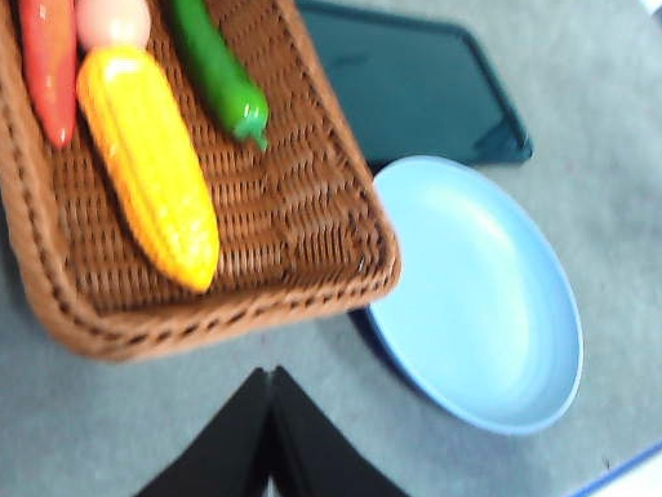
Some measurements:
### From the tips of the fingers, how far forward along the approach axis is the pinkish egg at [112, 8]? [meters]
0.250 meters

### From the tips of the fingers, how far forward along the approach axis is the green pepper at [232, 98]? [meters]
0.253 meters

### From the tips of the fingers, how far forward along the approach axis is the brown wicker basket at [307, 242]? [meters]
0.226 meters

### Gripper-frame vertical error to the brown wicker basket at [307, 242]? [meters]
0.052 meters down

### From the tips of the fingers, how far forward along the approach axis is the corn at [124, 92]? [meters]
0.199 meters

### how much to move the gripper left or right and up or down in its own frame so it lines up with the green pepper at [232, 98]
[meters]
0.023 meters left, 0.029 meters up

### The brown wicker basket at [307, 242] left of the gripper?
no

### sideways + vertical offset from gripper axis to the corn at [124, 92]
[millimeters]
75 millimeters left, 38 millimeters up

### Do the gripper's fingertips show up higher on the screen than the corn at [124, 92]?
no

